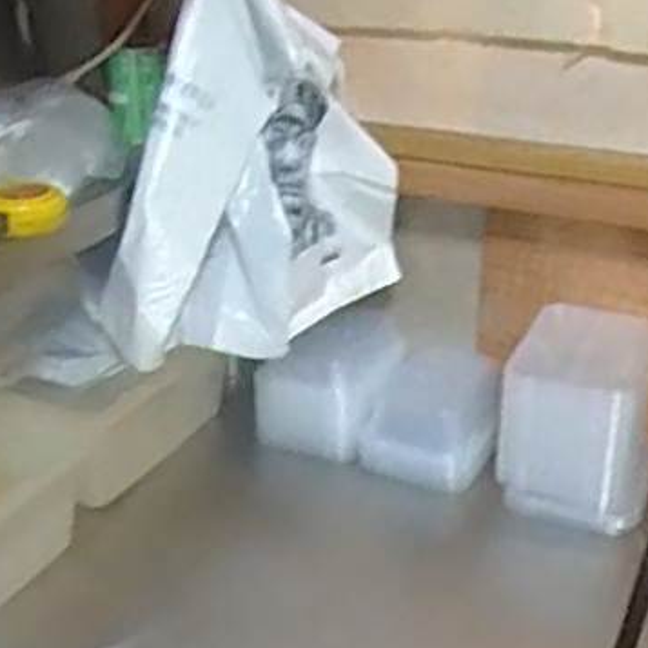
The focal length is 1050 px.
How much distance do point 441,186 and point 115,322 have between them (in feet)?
1.17

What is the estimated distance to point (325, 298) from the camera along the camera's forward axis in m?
1.09

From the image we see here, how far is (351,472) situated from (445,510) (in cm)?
10.0

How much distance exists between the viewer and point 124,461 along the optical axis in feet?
3.26

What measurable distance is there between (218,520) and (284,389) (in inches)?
6.29

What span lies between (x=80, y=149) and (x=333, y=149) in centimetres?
24.9

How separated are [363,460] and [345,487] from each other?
3.4 centimetres

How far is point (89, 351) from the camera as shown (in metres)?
1.05

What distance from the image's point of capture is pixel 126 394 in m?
0.96

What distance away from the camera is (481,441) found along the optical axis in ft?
3.47

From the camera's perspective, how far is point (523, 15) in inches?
38.71

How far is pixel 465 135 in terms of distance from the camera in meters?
1.04

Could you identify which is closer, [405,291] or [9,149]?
[9,149]

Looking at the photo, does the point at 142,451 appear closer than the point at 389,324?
Yes

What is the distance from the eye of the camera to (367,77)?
1.05m

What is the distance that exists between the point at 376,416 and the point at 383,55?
36.2cm

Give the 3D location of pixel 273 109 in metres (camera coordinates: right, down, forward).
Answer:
(-0.049, -0.205, 0.997)

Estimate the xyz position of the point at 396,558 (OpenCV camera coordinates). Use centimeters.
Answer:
(6.9, 22.4, 100.7)

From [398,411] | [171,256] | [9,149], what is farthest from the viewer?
[398,411]

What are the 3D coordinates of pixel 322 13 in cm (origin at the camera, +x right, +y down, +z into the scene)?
(-0.2, -31.7, 106.7)

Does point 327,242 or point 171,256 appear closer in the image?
point 171,256

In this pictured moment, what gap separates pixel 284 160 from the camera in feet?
3.24

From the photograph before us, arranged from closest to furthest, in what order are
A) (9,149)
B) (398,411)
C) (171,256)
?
1. (9,149)
2. (171,256)
3. (398,411)
